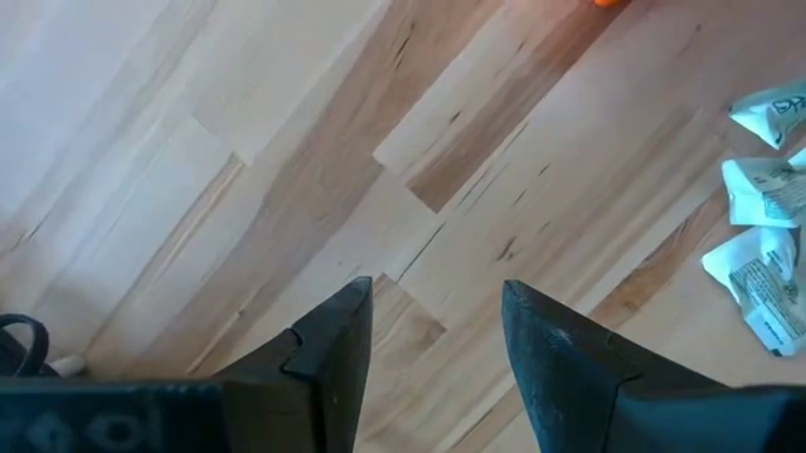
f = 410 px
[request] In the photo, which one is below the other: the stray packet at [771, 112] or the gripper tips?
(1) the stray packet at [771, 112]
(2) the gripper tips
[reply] 2
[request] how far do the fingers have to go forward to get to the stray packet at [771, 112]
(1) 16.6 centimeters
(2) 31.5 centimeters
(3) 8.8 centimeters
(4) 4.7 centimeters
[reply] 3
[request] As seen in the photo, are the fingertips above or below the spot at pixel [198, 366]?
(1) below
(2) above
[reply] 2
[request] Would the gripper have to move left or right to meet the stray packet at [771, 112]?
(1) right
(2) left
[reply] 1
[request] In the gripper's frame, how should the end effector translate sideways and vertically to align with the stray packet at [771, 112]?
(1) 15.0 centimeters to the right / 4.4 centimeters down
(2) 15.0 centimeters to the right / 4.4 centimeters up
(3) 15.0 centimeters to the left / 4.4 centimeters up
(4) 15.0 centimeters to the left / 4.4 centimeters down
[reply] 2
